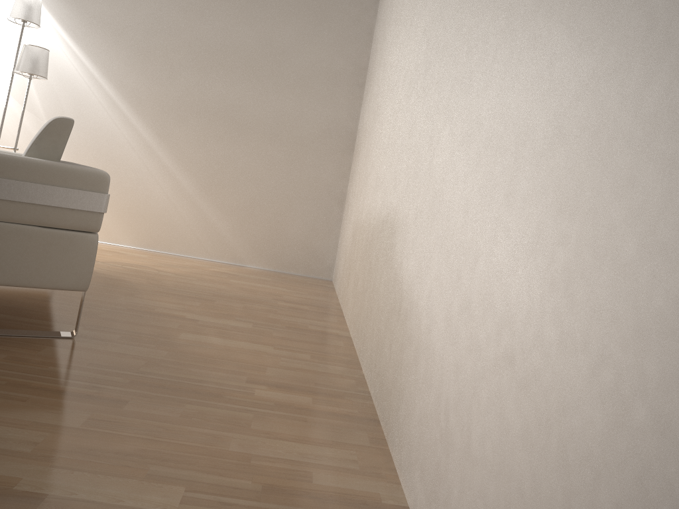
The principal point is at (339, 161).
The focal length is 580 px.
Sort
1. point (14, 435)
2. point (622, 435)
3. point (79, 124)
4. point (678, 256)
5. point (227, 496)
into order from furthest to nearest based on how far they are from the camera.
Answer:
point (79, 124), point (14, 435), point (227, 496), point (622, 435), point (678, 256)

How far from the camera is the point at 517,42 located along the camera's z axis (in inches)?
40.6

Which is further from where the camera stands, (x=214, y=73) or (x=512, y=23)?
(x=214, y=73)

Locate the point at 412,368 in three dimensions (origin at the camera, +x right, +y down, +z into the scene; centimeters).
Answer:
(17, 50, 140)

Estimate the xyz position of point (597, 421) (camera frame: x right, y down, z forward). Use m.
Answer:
(0.26, 0.26, 0.58)

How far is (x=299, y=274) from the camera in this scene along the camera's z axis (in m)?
4.54

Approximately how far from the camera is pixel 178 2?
4.62 meters

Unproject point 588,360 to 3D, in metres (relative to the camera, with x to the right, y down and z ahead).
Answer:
(0.26, 0.21, 0.61)

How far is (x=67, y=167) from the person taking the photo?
1.83 metres

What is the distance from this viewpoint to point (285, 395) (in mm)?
1761

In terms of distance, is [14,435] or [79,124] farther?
[79,124]

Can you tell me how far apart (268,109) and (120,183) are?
1.28 m

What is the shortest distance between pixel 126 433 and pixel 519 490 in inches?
37.7

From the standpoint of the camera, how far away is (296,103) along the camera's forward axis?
15.2 feet

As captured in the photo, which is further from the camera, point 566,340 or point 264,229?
point 264,229

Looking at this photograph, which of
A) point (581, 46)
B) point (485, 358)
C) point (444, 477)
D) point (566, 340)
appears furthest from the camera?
point (444, 477)

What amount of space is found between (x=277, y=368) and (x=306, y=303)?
4.49 ft

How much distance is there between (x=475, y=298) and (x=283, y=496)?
1.90ft

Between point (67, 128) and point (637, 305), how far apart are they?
187 centimetres

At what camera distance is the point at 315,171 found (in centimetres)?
460

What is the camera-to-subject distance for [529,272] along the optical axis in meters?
0.81

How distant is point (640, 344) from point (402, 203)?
141 cm

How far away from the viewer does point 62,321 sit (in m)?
2.15
